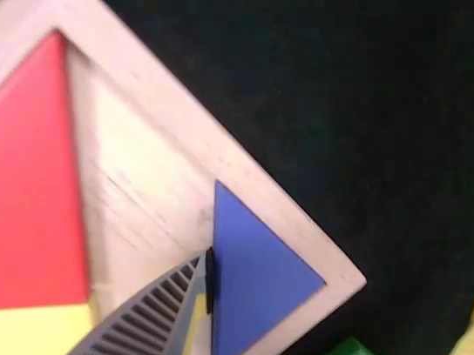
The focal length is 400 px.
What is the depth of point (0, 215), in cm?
9.6
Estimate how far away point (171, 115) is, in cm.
9.7
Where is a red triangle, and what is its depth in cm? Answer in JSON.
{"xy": [23, 243], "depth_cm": 10.0}
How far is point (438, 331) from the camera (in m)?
0.156
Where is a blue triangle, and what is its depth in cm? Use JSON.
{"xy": [263, 280], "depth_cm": 12.1}
